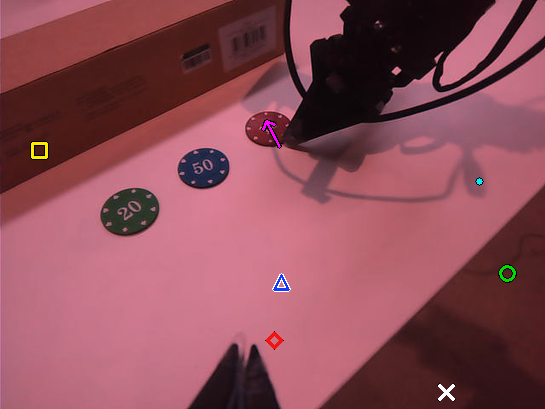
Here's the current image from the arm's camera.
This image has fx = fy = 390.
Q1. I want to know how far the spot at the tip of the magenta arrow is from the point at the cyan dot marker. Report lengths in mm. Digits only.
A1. 168

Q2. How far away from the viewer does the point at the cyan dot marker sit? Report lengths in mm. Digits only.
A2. 284

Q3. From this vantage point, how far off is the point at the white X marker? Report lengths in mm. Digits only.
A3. 870

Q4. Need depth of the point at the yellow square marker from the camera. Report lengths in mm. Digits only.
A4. 275

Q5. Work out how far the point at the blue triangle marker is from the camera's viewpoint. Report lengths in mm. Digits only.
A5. 236

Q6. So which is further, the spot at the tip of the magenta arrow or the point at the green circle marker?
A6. point at the green circle marker

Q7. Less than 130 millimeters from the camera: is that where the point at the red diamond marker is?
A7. no

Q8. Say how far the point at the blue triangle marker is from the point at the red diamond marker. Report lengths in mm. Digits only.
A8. 35

